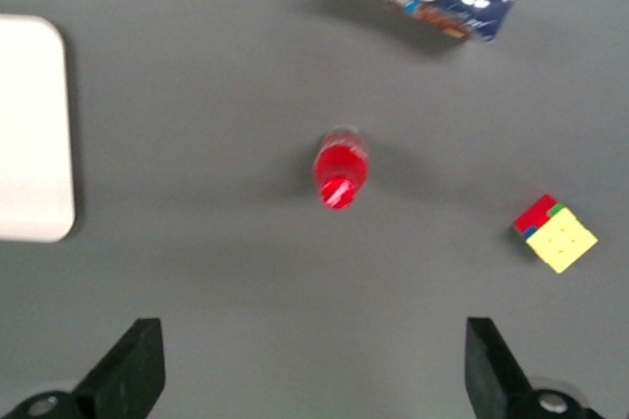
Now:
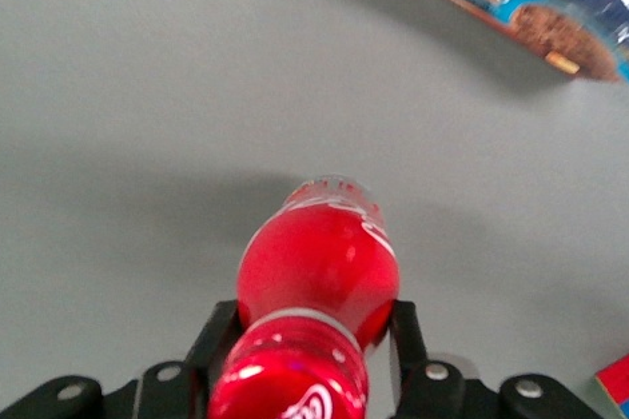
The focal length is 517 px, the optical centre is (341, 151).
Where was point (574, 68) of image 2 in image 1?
[461, 34]
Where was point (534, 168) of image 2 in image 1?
[452, 99]
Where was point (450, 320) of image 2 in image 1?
[417, 203]
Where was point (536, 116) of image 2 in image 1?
[447, 66]
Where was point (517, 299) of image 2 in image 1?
[456, 182]
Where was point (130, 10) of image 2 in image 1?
[186, 41]
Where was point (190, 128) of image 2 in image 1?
[235, 109]
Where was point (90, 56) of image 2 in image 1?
[165, 74]
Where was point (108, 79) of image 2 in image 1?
[179, 86]
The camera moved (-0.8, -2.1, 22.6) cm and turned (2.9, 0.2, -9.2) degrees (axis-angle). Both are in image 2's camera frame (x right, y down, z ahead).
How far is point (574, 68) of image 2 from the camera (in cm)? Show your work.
Match in image 1: (461, 34)
Lens distortion: small
Without the rotation = (461, 34) rotated by (-2.9, -0.2, 9.2) degrees = (473, 81)
Disparity in x = 473 - 574 = -101 px
Pixels from centre = 473 - 341 = 132 px
Depth = (focal length * move right - pixels from centre * move ahead) / disparity = (517 * (-0.8) - 132 * 22.6) / (-101) = (-413.6 - 2983.2) / (-101) = -3396.8 / (-101) = 33.6 cm
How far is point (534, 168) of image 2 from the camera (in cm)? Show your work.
Match in image 1: (452, 99)
Lens distortion: small
Without the rotation = (452, 99) rotated by (-2.9, -0.2, 9.2) degrees = (455, 143)
Disparity in x = 455 - 534 = -79 px
Pixels from centre = 455 - 341 = 114 px
Depth = (focal length * move right - pixels from centre * move ahead) / disparity = (517 * (-0.8) - 114 * 22.6) / (-79) = (-413.6 - 2576.4) / (-79) = -2990 / (-79) = 37.8 cm
